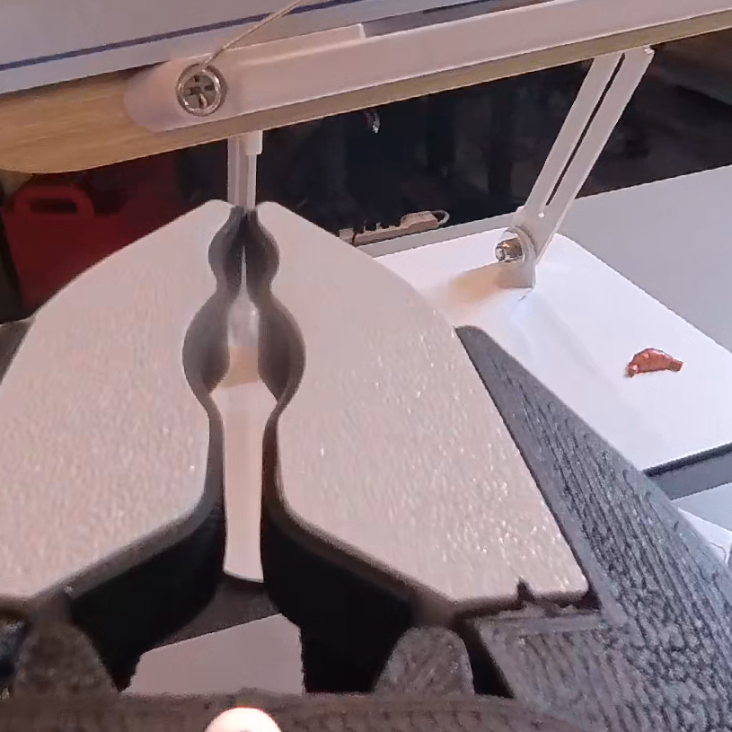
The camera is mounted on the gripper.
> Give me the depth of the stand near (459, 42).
Its depth is about 0.173 m.
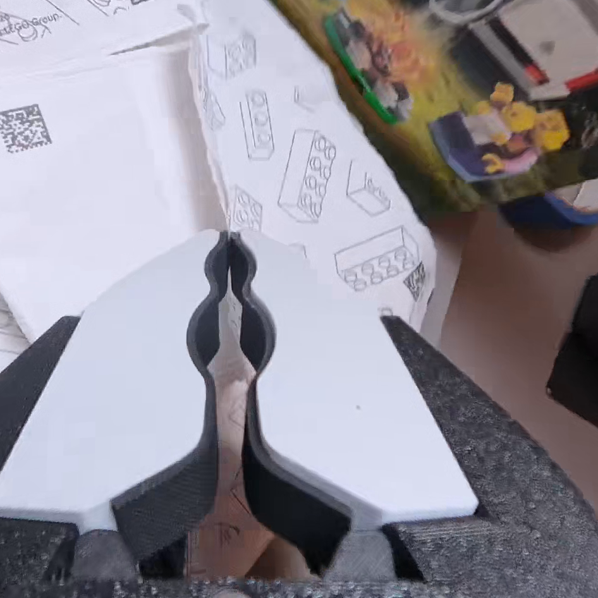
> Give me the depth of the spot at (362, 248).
Its depth is about 0.180 m.
